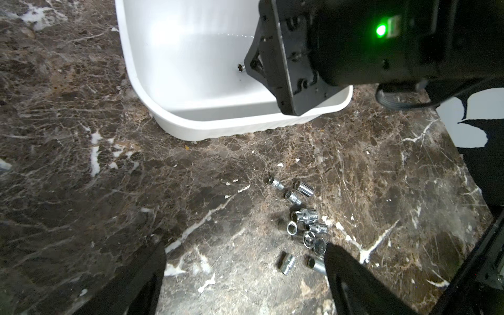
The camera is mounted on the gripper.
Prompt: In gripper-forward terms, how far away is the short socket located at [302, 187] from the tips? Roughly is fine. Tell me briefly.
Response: Roughly 5 inches.

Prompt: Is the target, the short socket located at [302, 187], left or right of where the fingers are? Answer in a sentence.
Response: The answer is right.

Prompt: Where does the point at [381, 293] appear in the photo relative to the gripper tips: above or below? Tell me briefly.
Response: In the photo, the point at [381, 293] is below the gripper tips.

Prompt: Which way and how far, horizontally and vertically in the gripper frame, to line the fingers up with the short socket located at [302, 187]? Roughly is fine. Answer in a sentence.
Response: The gripper should go 3 inches right and 2 inches down.

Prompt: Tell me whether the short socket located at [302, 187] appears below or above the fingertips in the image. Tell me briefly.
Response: In the image, the short socket located at [302, 187] is above the fingertips.

